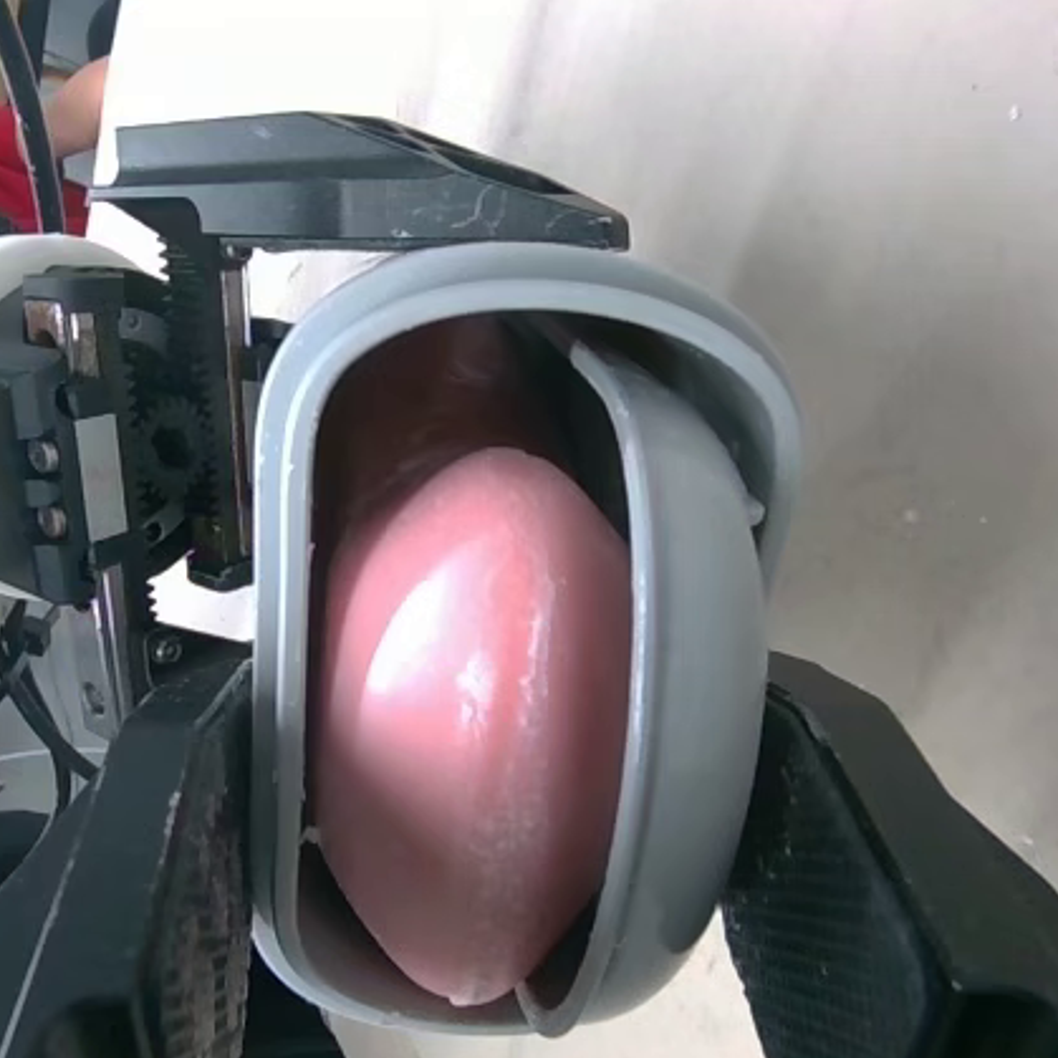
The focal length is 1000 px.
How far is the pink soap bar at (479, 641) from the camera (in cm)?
7.6
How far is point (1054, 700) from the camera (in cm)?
12.7
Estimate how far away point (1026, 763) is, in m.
0.130
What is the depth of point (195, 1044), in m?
0.065
